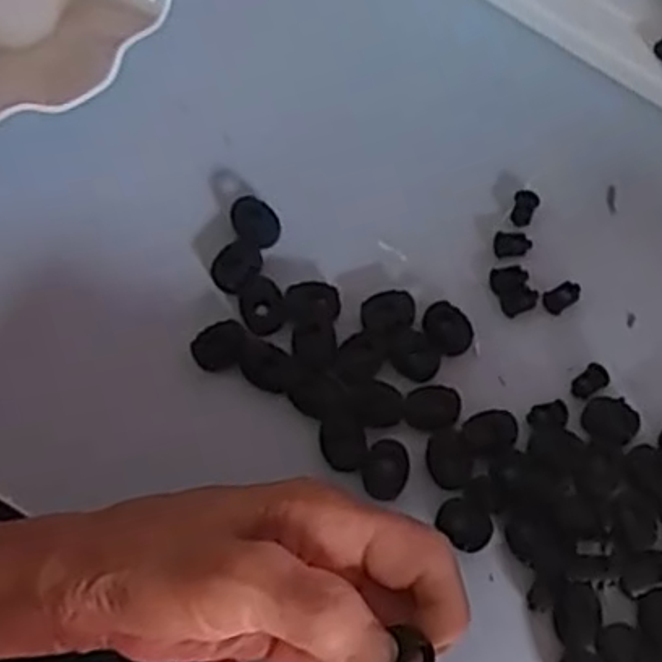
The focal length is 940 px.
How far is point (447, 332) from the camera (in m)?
0.37
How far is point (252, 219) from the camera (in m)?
0.38
